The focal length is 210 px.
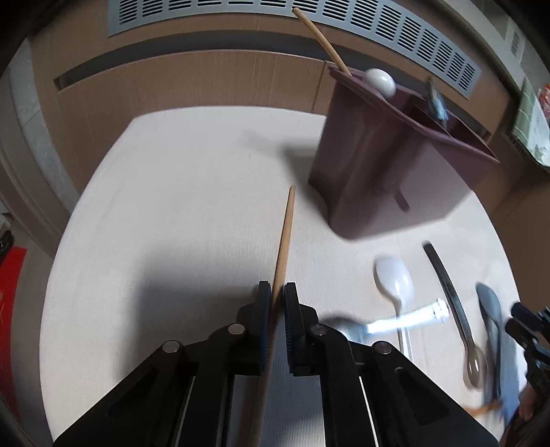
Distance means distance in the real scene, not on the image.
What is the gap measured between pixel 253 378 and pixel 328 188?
144 millimetres

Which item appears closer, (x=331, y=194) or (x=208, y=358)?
(x=208, y=358)

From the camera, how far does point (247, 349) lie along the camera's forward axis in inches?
2.83

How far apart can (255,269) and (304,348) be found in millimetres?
70

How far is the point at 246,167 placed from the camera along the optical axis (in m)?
0.187

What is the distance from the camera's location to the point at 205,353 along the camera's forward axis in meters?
0.063

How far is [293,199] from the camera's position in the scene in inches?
6.81

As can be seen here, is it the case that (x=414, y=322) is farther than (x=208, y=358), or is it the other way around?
(x=414, y=322)

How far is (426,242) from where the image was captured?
0.172 meters

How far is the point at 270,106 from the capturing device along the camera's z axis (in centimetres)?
26.4

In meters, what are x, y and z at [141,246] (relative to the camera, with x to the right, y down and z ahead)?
(-0.096, 0.010, 0.130)

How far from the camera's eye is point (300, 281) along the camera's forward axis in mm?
135

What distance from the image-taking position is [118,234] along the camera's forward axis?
0.430 ft

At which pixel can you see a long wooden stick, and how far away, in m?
[285,237], 0.150 m

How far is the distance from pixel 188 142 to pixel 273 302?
0.184 meters

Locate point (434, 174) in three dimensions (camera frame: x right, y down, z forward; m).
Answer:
(0.101, -0.037, 0.103)

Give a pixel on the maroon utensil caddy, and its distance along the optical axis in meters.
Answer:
(388, 171), 0.100 meters

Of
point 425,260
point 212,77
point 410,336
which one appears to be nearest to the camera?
point 410,336

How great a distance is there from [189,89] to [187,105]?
0.026 m
